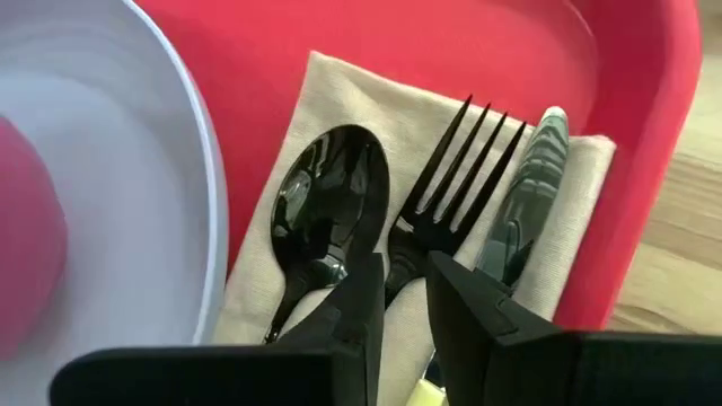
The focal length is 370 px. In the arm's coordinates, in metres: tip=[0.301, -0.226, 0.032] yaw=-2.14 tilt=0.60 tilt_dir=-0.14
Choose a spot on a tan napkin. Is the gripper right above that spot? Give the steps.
Tan napkin: pixel (404, 113)
Where the gripper would land: (416, 267)
Error right in the picture ≈ -0.003 m
Error up in the picture ≈ 0.060 m
Picture right, in the arm's axes = (cos(yaw), sin(yaw)) = (cos(-2.14), sin(-2.14)) = (-0.539, -0.842)
Picture up, in the arm's axes = (-sin(yaw), cos(yaw)) = (0.842, -0.539)
Move = error right * picture right + error up * picture up = -0.003 * (-0.539, -0.842) + 0.060 * (0.842, -0.539) = (0.052, -0.030) m
Goal = tip + move = (0.301, -0.226) + (0.052, -0.030) = (0.353, -0.256) m
Length of the move = sqrt(0.052^2 + (-0.030)^2) = 0.060 m
Lined up (within 0.02 m)? 0.060 >= 0.02, so no
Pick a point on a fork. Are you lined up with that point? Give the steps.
Fork: pixel (422, 235)
Where the gripper would land: (416, 267)
Error right in the picture ≈ 0.003 m
Error up in the picture ≈ 0.012 m
Picture right, in the arm's axes = (cos(yaw), sin(yaw)) = (cos(-2.14), sin(-2.14)) = (-0.539, -0.842)
Picture up, in the arm's axes = (-sin(yaw), cos(yaw)) = (0.842, -0.539)
Move = error right * picture right + error up * picture up = 0.003 * (-0.539, -0.842) + 0.012 * (0.842, -0.539) = (0.008, -0.009) m
Goal = tip + move = (0.301, -0.226) + (0.008, -0.009) = (0.309, -0.235) m
Length of the move = sqrt(0.008^2 + (-0.009)^2) = 0.012 m
Lined up (within 0.02 m)? 0.012 < 0.02, so yes
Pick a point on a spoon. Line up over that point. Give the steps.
Spoon: pixel (332, 201)
Where the gripper would land: (416, 267)
Error right in the picture ≈ -0.027 m
Error up in the picture ≈ 0.024 m
Picture right, in the arm's axes = (cos(yaw), sin(yaw)) = (cos(-2.14), sin(-2.14)) = (-0.539, -0.842)
Picture up, in the arm's axes = (-sin(yaw), cos(yaw)) = (0.842, -0.539)
Move = error right * picture right + error up * picture up = -0.027 * (-0.539, -0.842) + 0.024 * (0.842, -0.539) = (0.035, 0.010) m
Goal = tip + move = (0.301, -0.226) + (0.035, 0.010) = (0.336, -0.216) m
Length of the move = sqrt(0.035^2 + 0.010^2) = 0.036 m
Lined up before moving (within 0.02 m)? 0.036 >= 0.02, so no
